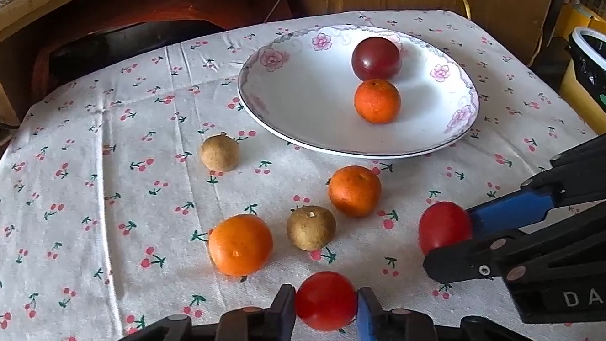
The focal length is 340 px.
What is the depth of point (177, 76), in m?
0.286
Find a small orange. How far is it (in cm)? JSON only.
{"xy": [376, 101], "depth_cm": 22.5}
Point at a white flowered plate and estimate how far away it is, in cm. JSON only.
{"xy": [305, 103], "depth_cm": 25.6}
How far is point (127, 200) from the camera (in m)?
0.201
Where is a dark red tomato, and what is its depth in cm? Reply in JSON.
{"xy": [376, 59], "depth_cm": 25.0}
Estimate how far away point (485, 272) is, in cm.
13.2
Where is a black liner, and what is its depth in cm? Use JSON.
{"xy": [596, 81], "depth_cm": 41.5}
